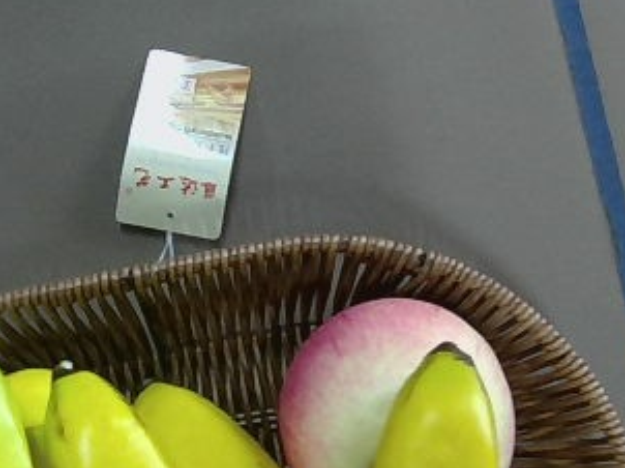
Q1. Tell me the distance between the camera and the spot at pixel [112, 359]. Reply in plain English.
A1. From the viewpoint of this photo, the spot at pixel [112, 359] is 36.8 centimeters away.

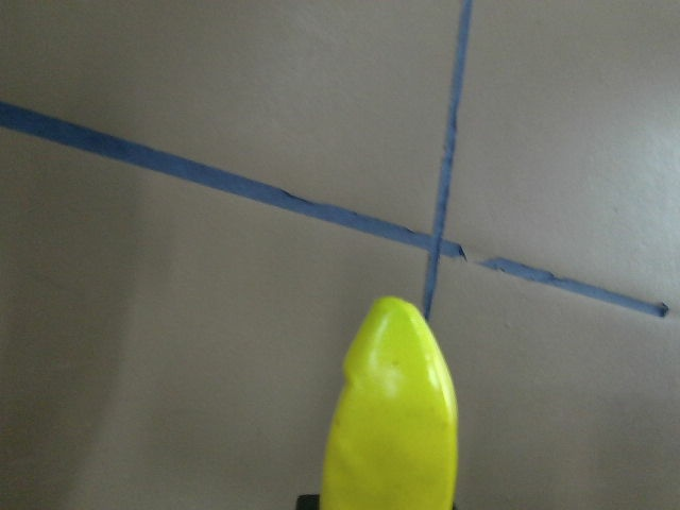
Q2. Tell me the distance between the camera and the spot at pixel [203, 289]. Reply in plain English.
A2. From the viewpoint of this photo, the spot at pixel [203, 289] is 24.8 centimeters away.

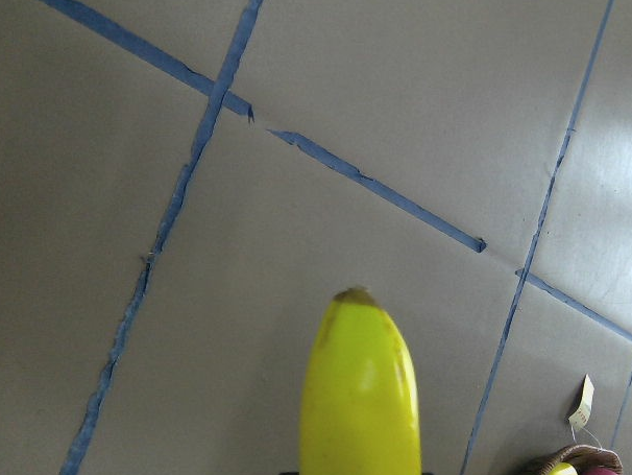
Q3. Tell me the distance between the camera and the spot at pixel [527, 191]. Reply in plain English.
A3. From the viewpoint of this photo, the spot at pixel [527, 191] is 51.4 centimeters away.

